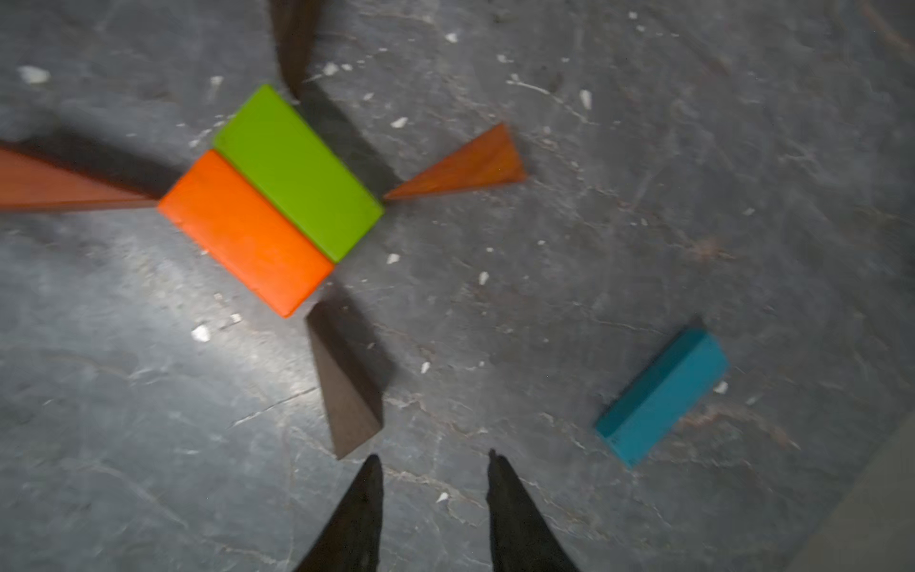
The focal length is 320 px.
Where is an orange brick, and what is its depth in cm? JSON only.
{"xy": [220, 211], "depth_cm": 12.0}
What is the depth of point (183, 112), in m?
0.14
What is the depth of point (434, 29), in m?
0.15
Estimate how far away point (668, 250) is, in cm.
19.5
